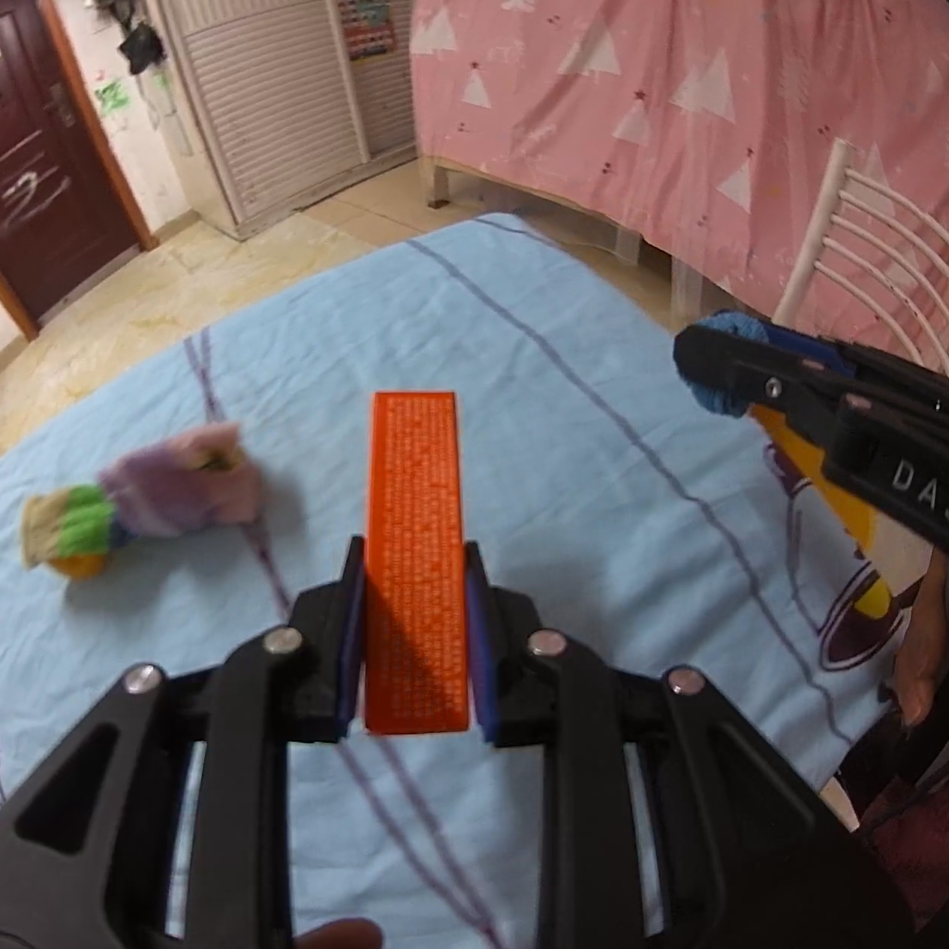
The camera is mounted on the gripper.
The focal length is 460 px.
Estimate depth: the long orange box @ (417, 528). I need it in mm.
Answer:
The depth is 110 millimeters.
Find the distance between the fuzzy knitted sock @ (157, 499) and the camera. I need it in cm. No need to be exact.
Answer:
The camera is 16 centimeters from the fuzzy knitted sock @ (157, 499).
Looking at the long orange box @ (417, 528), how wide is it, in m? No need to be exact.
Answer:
My estimate is 0.02 meters.
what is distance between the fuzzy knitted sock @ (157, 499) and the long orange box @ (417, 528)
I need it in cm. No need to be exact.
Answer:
12 centimeters
